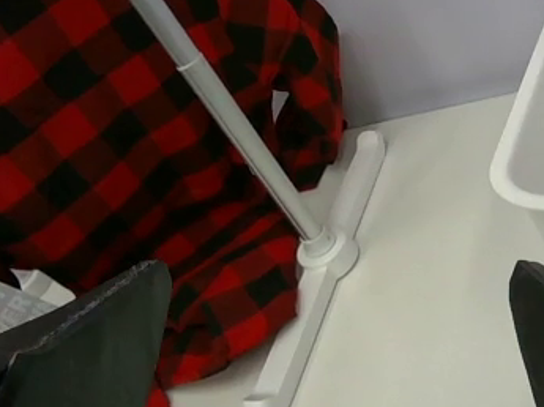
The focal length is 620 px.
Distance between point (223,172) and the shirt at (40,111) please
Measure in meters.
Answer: About 0.22 meters.
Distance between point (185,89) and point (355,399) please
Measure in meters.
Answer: About 0.35 meters.
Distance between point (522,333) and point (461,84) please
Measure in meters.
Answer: About 0.65 meters.
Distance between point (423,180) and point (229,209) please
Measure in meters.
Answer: About 0.24 meters.
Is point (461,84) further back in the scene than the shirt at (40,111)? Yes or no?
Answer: yes
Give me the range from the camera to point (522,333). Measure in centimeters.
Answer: Somewhere near 14 centimeters.
